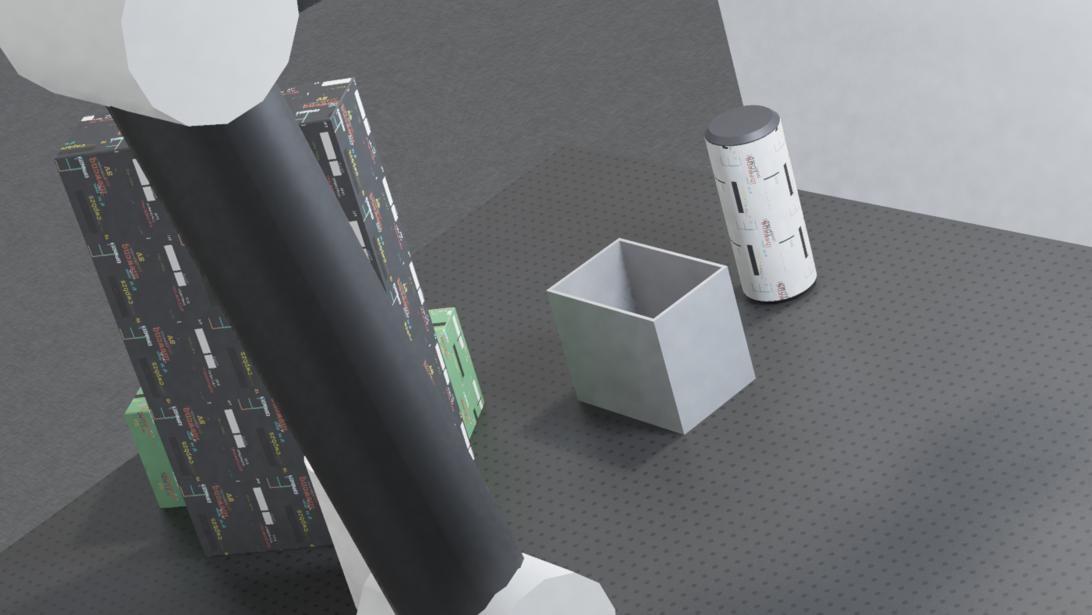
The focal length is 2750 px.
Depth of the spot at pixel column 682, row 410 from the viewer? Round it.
It's roughly 1.8 m from the lens.
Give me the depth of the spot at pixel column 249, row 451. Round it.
1.8 m from the camera.
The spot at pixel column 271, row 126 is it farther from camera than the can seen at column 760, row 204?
no
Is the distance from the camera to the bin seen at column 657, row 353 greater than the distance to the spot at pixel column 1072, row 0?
no
